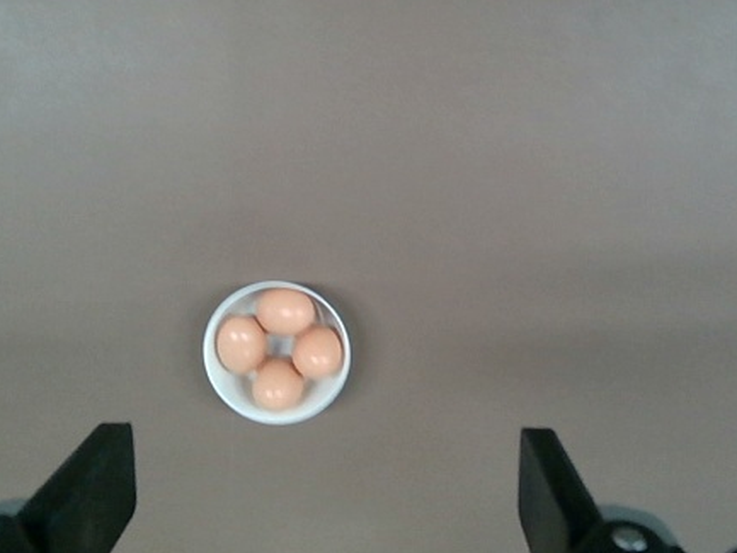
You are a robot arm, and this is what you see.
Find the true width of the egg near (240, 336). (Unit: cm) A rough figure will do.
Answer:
approx. 4cm
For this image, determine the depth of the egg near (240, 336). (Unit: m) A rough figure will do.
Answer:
approx. 0.54m
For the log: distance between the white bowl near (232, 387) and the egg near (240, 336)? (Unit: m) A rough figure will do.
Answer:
approx. 0.05m
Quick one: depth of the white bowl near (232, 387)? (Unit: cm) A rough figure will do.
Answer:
approx. 55cm
